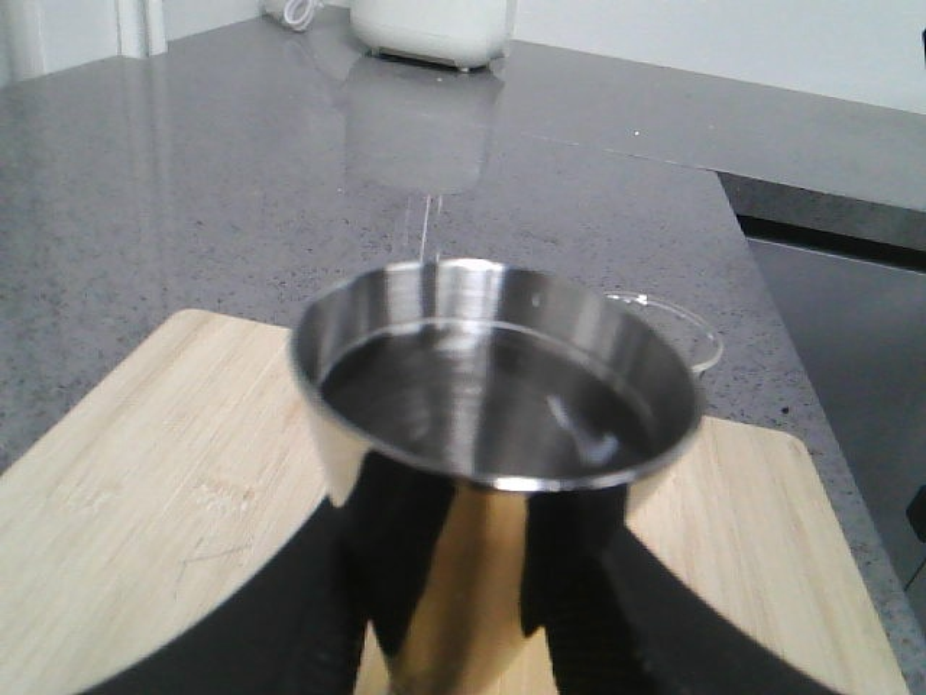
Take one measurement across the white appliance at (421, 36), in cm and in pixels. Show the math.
True size ≈ 20.1 cm
Edge pixels: (355, 36), (510, 36)
Size in the image = 510 - 355 = 155 px
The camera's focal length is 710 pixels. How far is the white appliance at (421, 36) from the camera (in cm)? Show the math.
Depth = focal length × true size / size in the image = 710 × 20.1 / 155 = 92.1 cm
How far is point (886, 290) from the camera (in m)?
0.735
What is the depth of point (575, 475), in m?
0.103
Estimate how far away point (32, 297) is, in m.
0.344
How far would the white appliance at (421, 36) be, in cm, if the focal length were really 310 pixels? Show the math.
Depth = focal length × true size / size in the image = 310 × 20.1 / 155 = 40.2 cm
